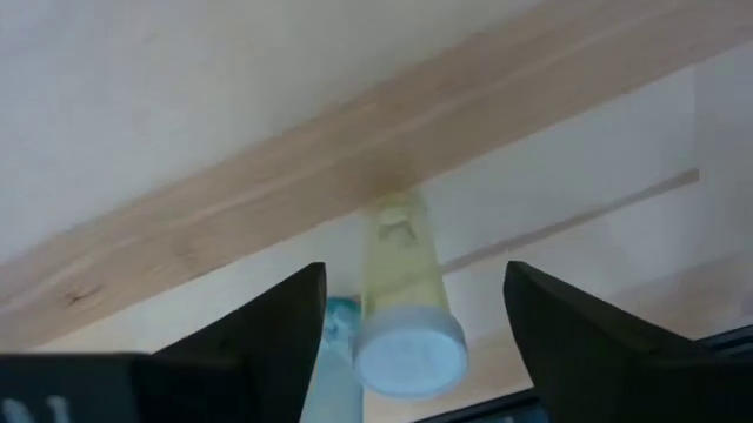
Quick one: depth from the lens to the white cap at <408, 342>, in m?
Along the camera's viewing axis, the white cap at <408, 342> is 0.083 meters out.
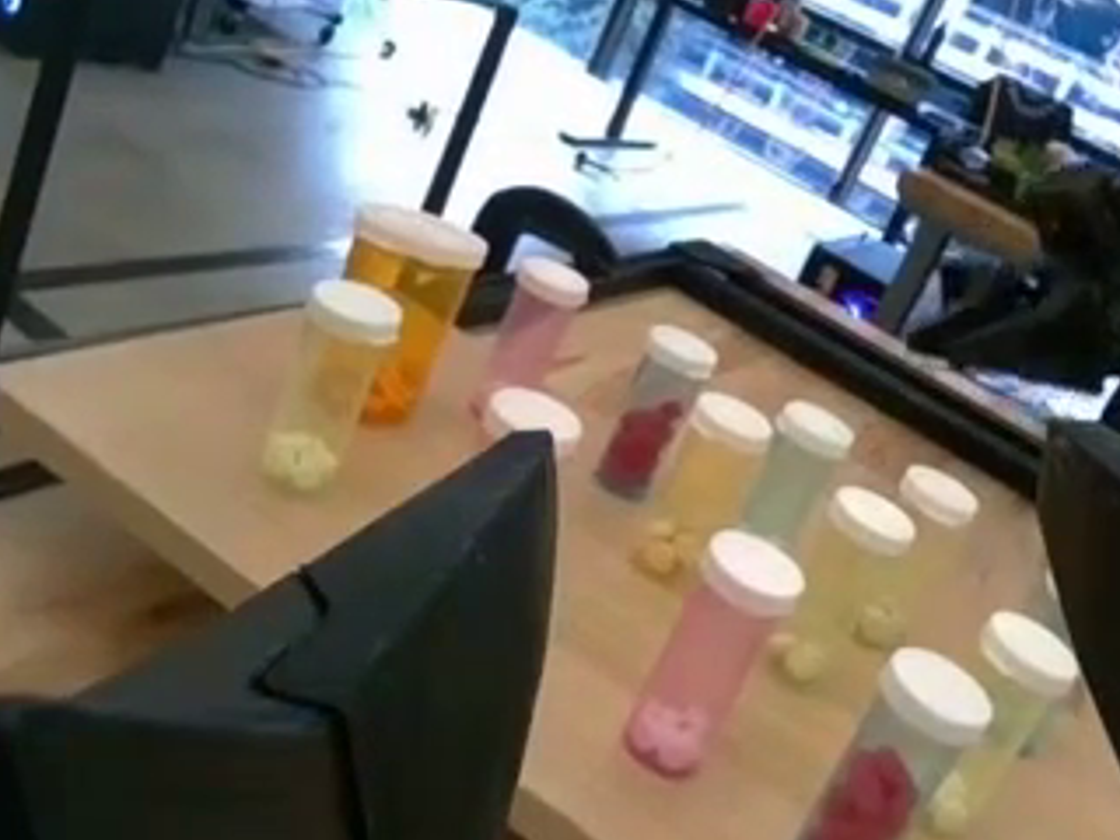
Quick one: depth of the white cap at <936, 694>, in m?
Along the camera's viewing axis, the white cap at <936, 694> is 0.270 meters out.
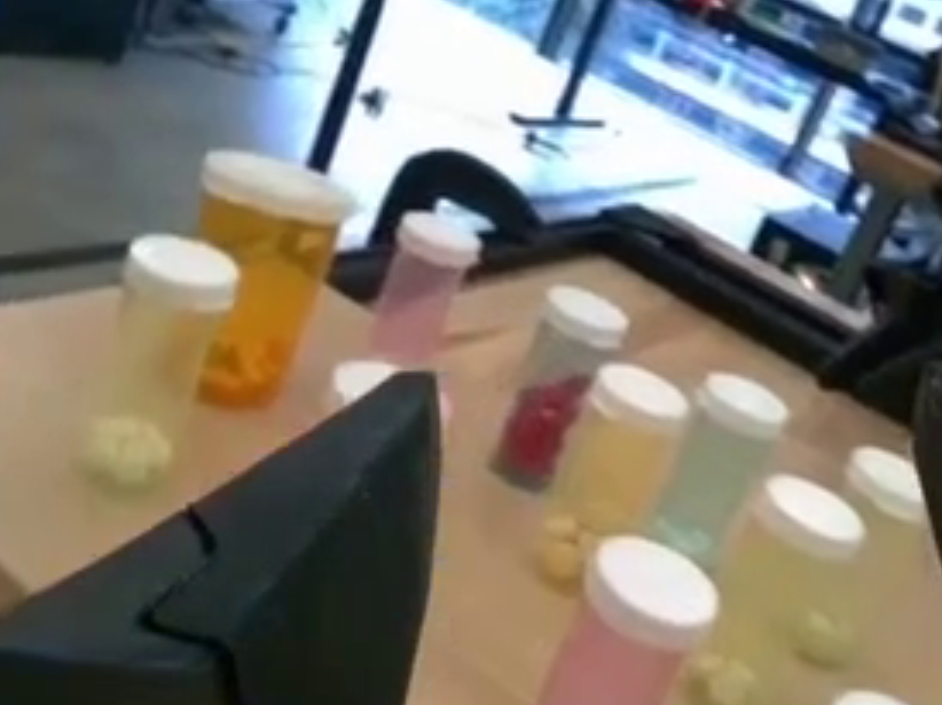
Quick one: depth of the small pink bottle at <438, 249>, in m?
Along the camera's viewing axis, the small pink bottle at <438, 249> is 0.359 meters out.
